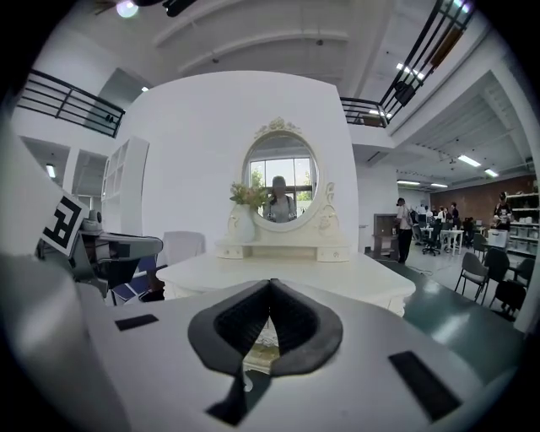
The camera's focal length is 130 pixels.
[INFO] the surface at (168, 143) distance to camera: 91.0 centimetres
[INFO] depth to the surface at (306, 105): 68.0 centimetres
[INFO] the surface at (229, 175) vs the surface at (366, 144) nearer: the surface at (229, 175)
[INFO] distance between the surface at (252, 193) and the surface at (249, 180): 16.6 centimetres
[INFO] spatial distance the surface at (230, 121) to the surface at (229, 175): 42.8 centimetres
